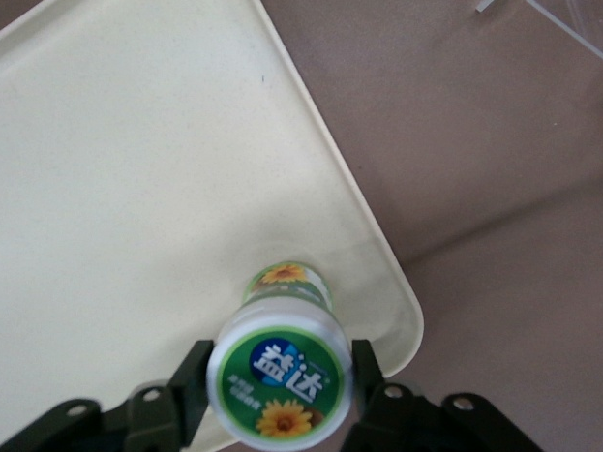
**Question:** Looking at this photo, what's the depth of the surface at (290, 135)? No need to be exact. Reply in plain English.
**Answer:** Relative to the camera, the surface at (290, 135) sits at a depth of 0.20 meters.

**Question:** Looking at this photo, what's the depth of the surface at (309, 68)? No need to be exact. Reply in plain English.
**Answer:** Relative to the camera, the surface at (309, 68) sits at a depth of 0.20 meters.

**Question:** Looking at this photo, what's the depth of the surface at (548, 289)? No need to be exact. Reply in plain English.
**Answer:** Relative to the camera, the surface at (548, 289) sits at a depth of 0.21 meters.

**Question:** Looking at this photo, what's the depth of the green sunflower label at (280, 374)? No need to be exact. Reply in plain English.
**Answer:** Relative to the camera, the green sunflower label at (280, 374) sits at a depth of 0.13 meters.

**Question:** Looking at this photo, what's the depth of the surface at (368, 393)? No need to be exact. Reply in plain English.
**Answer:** Relative to the camera, the surface at (368, 393) sits at a depth of 0.11 meters.

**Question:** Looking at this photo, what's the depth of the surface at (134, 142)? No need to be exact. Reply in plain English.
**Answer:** Relative to the camera, the surface at (134, 142) sits at a depth of 0.21 meters.

